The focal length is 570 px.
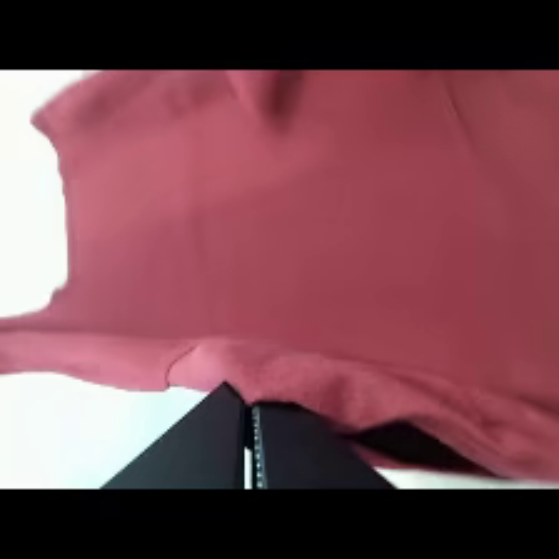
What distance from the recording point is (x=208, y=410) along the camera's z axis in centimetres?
13.4

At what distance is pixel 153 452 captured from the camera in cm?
11.2

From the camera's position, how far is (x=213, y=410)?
13.4 cm

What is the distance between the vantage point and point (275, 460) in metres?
0.111

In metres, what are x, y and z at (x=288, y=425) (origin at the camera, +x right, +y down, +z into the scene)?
(0.010, 0.025, 0.126)

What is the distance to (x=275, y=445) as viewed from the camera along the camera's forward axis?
117 millimetres

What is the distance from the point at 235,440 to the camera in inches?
4.69

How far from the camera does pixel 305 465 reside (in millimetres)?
108

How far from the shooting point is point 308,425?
126 mm

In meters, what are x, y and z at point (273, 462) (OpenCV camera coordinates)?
(0.006, 0.029, 0.110)

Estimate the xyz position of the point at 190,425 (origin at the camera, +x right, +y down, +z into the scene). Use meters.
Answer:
(-0.011, 0.025, 0.125)

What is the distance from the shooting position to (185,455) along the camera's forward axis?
0.365 ft

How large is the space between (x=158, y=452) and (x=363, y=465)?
39 mm

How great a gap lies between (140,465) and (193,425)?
2.0 centimetres
